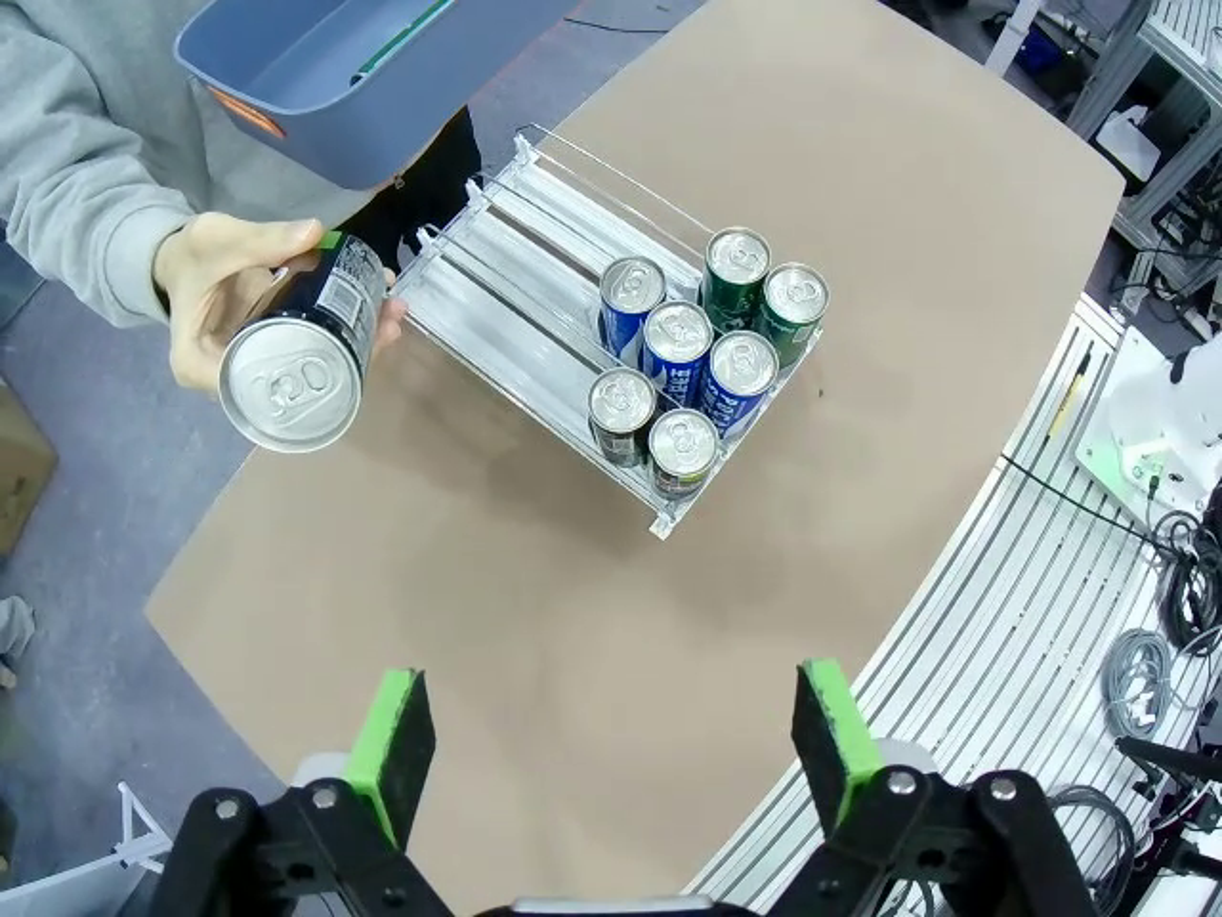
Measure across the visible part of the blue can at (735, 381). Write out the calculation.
True size ≈ 4.6 cm
Endpoints: (708, 366), (763, 398)
Size in pixels = √((763 − 708)² + (398 − 366)²) = 64 px
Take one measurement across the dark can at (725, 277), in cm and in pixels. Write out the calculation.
True size ≈ 4.5 cm
Endpoints: (705, 272), (761, 286)
Size in pixels = √((761 − 705)² + (286 − 272)²) = 58 px
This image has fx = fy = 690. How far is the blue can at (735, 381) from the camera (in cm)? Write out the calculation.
Distance = focal length × true size ÷ size in pixels = 690 × 4.6 ÷ 64 = 49.6 cm
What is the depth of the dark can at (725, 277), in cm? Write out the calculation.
Distance = focal length × true size ÷ size in pixels = 690 × 4.5 ÷ 58 = 53.5 cm
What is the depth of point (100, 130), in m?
0.373
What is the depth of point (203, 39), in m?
0.366
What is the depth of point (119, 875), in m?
1.114
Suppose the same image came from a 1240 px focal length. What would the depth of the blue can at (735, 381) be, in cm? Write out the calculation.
Distance = focal length × true size ÷ size in pixels = 1240 × 4.6 ÷ 64 = 89.1 cm
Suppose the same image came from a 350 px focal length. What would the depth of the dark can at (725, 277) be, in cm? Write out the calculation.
Distance = focal length × true size ÷ size in pixels = 350 × 4.5 ÷ 58 = 27.2 cm
